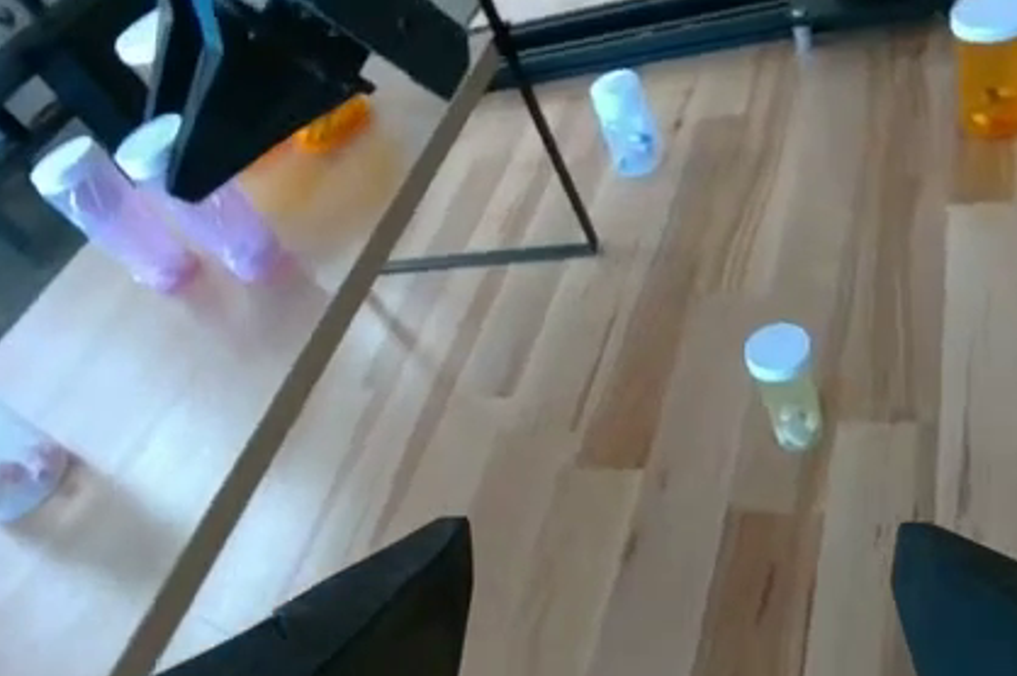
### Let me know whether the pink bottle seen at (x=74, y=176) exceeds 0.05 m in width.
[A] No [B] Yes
A

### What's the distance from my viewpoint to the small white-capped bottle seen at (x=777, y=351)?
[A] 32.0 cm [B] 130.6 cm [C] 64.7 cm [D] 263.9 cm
A

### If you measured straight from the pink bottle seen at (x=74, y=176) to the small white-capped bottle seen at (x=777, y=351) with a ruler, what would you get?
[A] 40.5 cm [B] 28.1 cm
B

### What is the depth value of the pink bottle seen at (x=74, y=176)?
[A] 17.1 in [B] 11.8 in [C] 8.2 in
B

